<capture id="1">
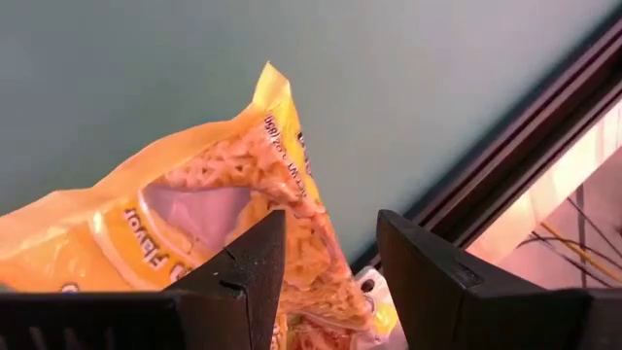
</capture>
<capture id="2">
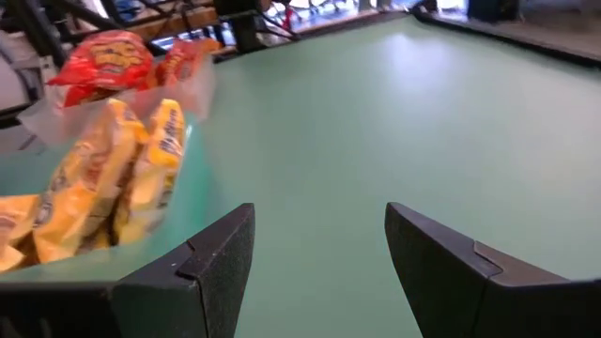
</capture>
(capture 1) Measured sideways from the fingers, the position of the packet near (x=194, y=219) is 49 millimetres to the left.
